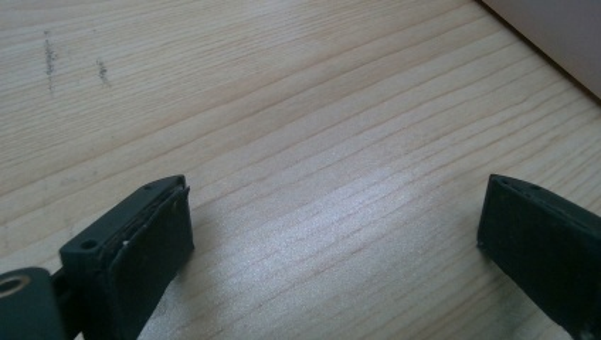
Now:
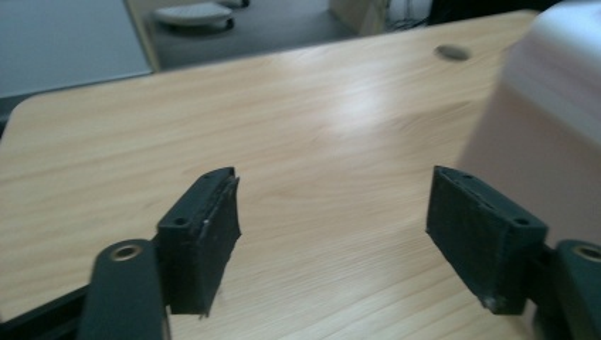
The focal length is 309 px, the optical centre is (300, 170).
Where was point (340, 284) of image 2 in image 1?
[293, 48]
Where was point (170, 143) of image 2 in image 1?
out of view
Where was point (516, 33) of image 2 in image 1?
out of view
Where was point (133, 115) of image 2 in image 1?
out of view
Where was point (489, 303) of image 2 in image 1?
on the gripper
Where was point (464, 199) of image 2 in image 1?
on the gripper
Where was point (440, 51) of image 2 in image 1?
out of view
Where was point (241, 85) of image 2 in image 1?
out of view
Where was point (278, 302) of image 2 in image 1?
[198, 77]
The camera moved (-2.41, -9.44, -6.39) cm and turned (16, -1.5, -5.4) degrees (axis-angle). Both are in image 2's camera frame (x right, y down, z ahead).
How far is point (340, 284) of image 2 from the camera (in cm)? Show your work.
Same point in image 1: (293, 48)
Lens distortion: small
With the camera's turn undone = (293, 48) rotated by (-16, 1.5, 5.4) degrees = (308, 140)
Shift in y = 140 − 284 = -144 px
Pixels from centre = 140 − 170 = -30 px
Depth = (focal length × move down − pixels from centre × move ahead) ÷ shift = (309 × (-9.44) − (-30) × (-6.39)) ÷ (-144) = (-2916.96 − 191.7) ÷ (-144) = -3108.66 ÷ (-144) = 21.6 cm
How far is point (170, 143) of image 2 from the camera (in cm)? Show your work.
Same point in image 1: out of view, so can't triangulate
Estimated depth ≈ 30.4 cm
